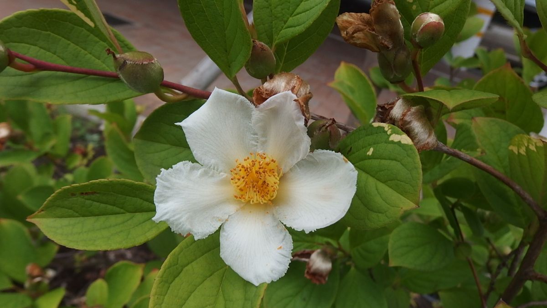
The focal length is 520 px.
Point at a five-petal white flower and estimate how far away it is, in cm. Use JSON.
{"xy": [252, 182], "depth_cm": 17.7}
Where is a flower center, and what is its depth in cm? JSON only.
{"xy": [256, 179], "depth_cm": 17.6}
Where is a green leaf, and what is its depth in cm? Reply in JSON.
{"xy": [99, 215], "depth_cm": 18.3}
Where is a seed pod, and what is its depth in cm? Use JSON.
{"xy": [139, 70], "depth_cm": 16.4}
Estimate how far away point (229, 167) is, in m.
0.18
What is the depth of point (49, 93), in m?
0.18
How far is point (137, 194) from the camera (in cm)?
18.5
